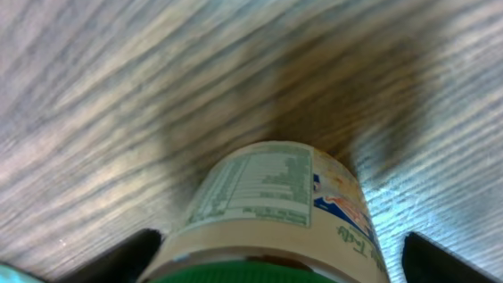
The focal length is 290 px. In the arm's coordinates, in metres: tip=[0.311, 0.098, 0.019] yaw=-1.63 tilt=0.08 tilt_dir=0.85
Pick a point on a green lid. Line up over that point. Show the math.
Green lid: at (238, 279)
Going straight down, the gripper lands at: (286, 199)
Gap right in the image ≈ -0.006 m
Gap up in the image ≈ 0.023 m (measured in the arm's xy plane; from this camera angle, the point appears below the landing spot)
Image right, in the arm's axes = (cos(yaw), sin(yaw)) = (cos(-1.63), sin(-1.63)) = (-0.059, -0.998)
Image up, in the arm's axes = (-sin(yaw), cos(yaw)) = (0.998, -0.059)
Move = gap right × image right + gap up × image up = -0.006 × (-0.059, -0.998) + 0.023 × (0.998, -0.059) = (0.023, 0.005) m
Target = tip + move = (0.311, 0.098) + (0.023, 0.005) = (0.334, 0.103) m
Length of the move = √(0.023² + 0.005²) = 0.024 m
Lined up to begin with (within 0.02 m)? 0.024 ≥ 0.02, so no
